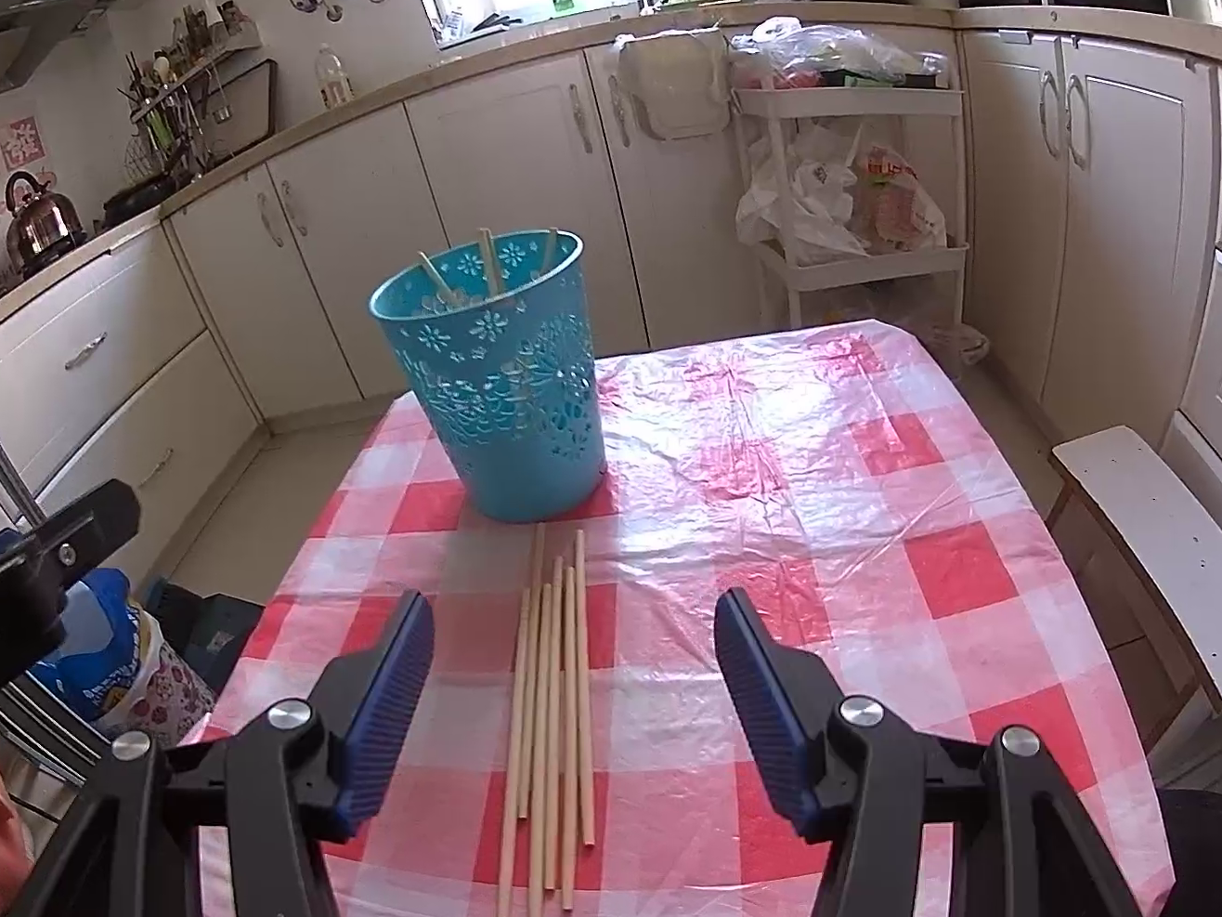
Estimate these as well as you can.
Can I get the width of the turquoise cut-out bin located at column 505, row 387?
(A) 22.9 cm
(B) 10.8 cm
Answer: B
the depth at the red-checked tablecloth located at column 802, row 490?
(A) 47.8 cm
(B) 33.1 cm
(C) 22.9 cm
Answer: B
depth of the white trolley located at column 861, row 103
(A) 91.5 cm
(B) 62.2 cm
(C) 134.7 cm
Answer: B
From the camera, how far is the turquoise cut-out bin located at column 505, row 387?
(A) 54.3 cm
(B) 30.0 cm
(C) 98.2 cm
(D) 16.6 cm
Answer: B
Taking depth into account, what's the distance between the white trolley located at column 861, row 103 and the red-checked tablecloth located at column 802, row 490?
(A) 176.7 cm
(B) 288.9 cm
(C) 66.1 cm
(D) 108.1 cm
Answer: C
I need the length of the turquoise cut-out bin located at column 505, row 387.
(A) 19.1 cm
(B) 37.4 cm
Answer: A
